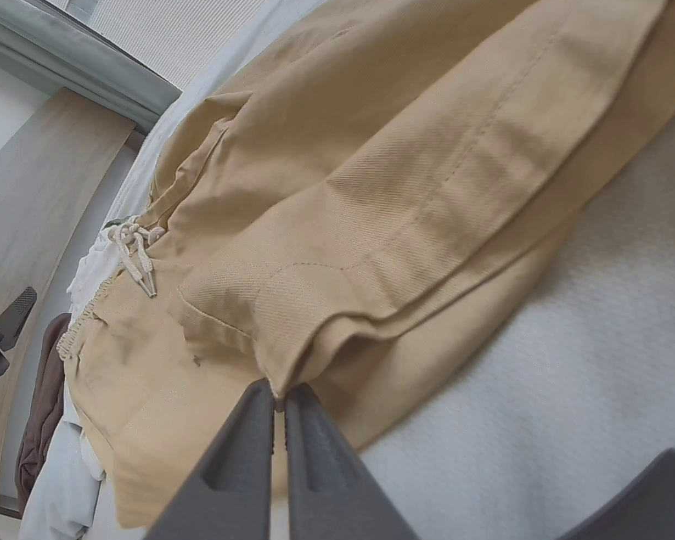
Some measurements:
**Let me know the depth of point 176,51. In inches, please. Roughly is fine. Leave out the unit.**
31

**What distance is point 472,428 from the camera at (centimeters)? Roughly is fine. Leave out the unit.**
7

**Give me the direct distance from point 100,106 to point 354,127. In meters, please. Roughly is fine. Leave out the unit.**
1.40

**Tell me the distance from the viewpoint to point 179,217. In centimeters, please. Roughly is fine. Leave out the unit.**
20

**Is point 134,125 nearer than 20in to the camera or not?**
Nope

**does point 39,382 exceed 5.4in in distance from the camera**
Yep

